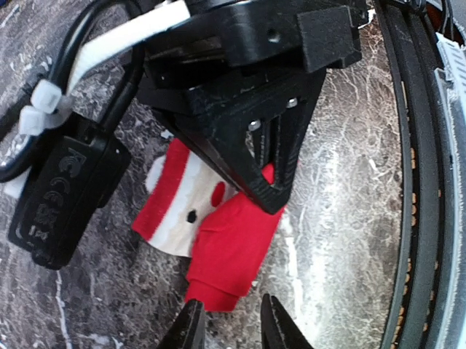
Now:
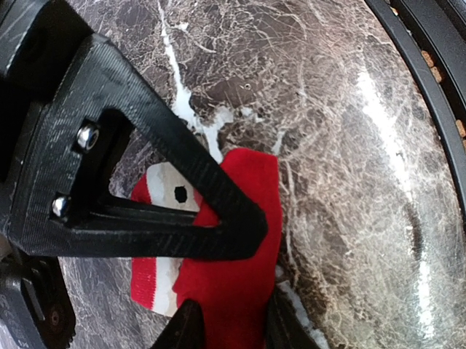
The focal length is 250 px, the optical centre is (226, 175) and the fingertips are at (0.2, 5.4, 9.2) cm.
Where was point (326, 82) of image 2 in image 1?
[357, 135]
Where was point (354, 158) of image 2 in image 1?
[355, 183]
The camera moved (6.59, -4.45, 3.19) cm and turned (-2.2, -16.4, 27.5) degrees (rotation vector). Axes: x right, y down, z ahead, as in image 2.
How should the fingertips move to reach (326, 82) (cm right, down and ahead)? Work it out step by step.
Match in image 1: (357, 135)
Lens distortion: too large to triangulate
Depth ≈ 9.9 cm
Right of the camera ≈ 4.4 cm
Down from the camera ≈ -4.1 cm
From the fingertips = (right, down, depth) - fingertips = (4.4, -4.1, 9.9) - (0.2, 5.4, 9.2) = (4.2, -9.5, 0.7) cm
Would closing now pinch that exact spot? no
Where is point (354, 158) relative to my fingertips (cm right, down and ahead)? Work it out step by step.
Match in image 1: (355, 183)
Lens distortion: too large to triangulate
Depth ≈ 9.2 cm
Right of the camera ≈ 5.2 cm
Down from the camera ≈ -0.7 cm
From the fingertips = (right, down, depth) - fingertips = (5.2, -0.7, 9.2) - (0.2, 5.4, 9.2) = (5.0, -6.1, 0.0) cm
Would closing now pinch that exact spot? no
